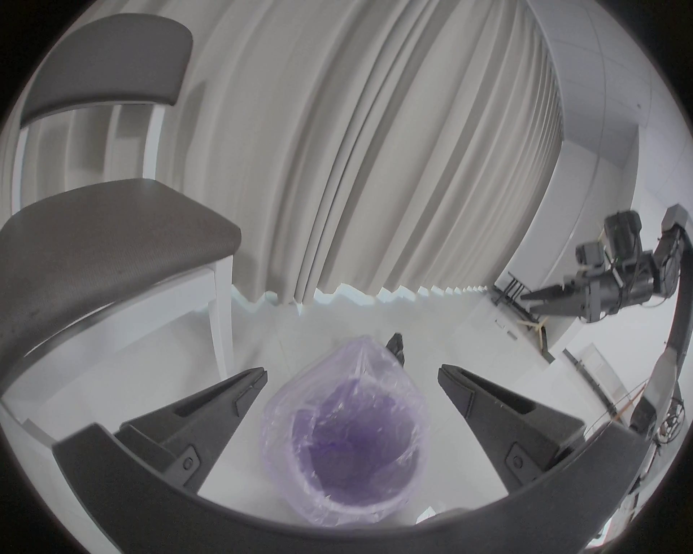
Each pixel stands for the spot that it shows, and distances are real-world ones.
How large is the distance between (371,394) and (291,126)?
630 millimetres

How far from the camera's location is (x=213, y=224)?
0.558 feet

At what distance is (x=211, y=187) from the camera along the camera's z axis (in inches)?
15.58

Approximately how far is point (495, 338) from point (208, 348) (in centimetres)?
173.3

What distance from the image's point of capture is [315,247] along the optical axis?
62.9cm

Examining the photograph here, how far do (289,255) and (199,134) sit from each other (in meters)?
0.45

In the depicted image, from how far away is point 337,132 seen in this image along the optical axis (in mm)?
435

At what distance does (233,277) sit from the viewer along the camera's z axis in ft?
2.09

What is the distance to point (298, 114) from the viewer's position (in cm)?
36.8

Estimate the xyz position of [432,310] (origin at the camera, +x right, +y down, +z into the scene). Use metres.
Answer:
(0.584, 0.217, 1.201)

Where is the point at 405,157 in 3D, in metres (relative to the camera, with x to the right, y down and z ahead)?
(0.229, -0.473, 0.634)

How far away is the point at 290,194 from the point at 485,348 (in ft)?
4.58

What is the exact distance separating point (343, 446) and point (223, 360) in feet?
1.04

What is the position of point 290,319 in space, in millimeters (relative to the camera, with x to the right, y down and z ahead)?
(-220, 157, 696)

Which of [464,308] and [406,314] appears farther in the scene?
[464,308]

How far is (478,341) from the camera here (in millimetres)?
1062

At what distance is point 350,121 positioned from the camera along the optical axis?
0.43 m

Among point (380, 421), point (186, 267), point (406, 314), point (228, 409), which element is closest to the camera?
point (228, 409)

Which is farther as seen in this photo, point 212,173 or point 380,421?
point 212,173

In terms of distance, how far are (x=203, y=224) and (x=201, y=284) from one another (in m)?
0.07

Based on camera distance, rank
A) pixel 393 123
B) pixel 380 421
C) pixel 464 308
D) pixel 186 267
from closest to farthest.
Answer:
pixel 186 267, pixel 380 421, pixel 393 123, pixel 464 308

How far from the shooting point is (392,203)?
752mm
